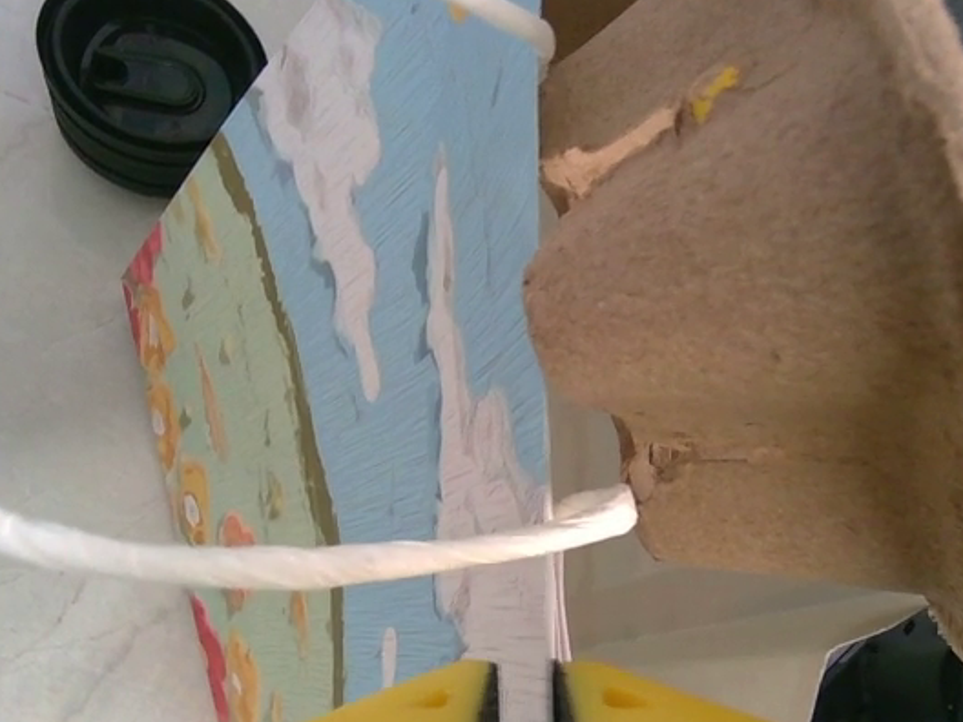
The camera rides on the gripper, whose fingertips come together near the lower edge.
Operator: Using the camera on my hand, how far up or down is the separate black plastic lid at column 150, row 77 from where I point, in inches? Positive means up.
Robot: +3
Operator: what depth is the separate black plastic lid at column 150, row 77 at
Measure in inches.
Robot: 13
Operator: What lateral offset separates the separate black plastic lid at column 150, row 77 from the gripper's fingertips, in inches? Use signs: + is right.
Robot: -7
